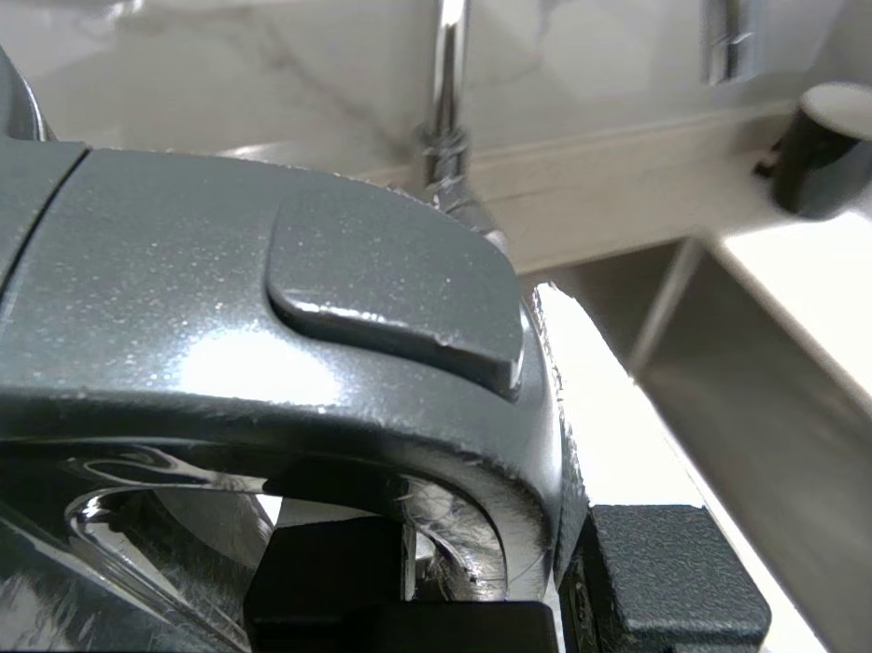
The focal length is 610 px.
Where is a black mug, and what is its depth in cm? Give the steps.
Position in the image: (830, 139)
Opposite edges: (794, 113), (870, 180)
Size in the image = √((870 - 794)² + (180 - 113)²) = 101 px
Actual size ≈ 8.7 cm
Distance from the camera = focal length · actual size / size in the image = 610 · 8.7 / 101 = 52.5 cm
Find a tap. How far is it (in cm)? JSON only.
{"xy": [446, 102], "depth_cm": 41.9}
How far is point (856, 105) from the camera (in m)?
0.524
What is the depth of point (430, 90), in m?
0.420
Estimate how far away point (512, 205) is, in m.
0.559
